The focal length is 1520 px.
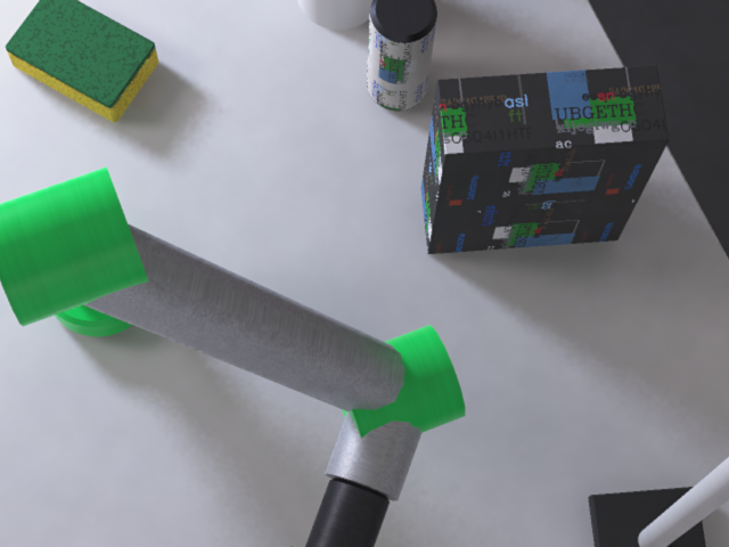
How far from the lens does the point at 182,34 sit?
1.33 m

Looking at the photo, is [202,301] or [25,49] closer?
[202,301]

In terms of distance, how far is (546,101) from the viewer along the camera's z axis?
3.581 ft

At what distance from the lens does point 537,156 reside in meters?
1.09

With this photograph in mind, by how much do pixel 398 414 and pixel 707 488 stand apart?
0.20 m

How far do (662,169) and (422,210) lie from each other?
21.0 centimetres

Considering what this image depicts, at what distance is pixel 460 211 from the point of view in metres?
1.18

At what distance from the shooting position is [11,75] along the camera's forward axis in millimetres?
1319

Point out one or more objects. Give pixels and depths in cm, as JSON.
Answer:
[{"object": "box", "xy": [540, 157], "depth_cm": 109.5}, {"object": "can", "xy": [400, 51], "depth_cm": 120.7}, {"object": "sponge", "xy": [83, 55], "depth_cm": 128.8}]

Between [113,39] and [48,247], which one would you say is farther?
[113,39]

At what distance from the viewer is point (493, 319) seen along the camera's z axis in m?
1.26

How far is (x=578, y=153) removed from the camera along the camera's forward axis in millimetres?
1093

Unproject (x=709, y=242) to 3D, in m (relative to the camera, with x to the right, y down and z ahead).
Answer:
(0.291, -0.026, 1.283)

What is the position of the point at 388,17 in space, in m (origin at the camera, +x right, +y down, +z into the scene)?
(0.019, -0.200, 1.195)

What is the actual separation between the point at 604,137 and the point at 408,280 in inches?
9.79

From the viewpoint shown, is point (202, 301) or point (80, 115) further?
point (80, 115)

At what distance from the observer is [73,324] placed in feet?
3.99

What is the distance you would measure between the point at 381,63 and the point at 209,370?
28.6 cm
